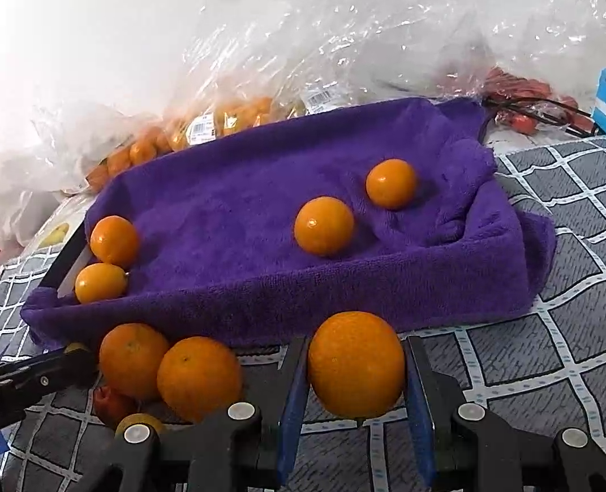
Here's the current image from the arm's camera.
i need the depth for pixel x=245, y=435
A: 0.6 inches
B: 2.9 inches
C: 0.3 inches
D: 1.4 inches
B: 2.9 inches
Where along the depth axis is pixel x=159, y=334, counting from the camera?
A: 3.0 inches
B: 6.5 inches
B: 6.5 inches
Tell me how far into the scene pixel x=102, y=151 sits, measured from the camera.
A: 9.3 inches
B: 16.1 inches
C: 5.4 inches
B: 16.1 inches
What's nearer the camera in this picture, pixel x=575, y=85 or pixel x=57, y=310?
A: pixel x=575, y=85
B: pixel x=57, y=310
B: pixel x=57, y=310
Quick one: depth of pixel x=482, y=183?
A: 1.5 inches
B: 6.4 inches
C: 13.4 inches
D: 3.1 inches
B: 6.4 inches
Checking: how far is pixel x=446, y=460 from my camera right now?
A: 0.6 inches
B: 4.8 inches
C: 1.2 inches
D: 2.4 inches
D: 2.4 inches
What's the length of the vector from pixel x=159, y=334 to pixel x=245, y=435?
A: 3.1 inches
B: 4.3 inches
B: 4.3 inches
